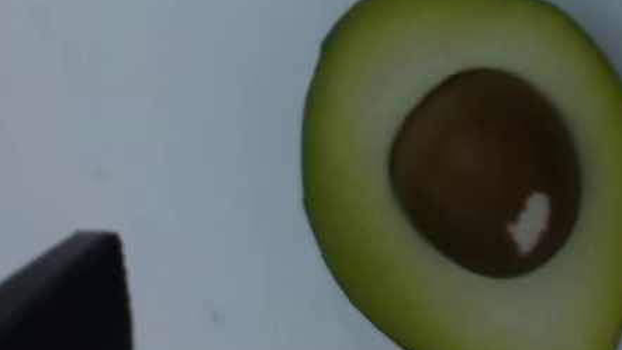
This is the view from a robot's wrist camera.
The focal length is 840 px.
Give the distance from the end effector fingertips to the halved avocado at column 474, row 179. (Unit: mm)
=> 36 mm
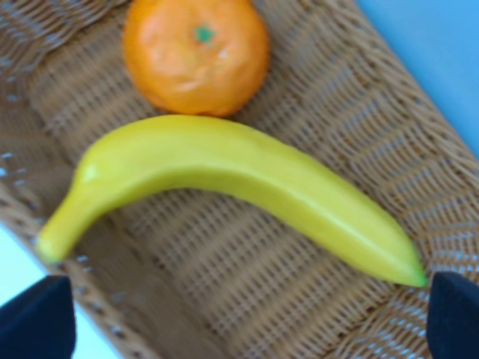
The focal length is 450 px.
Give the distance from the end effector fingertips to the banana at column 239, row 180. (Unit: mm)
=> 116 mm
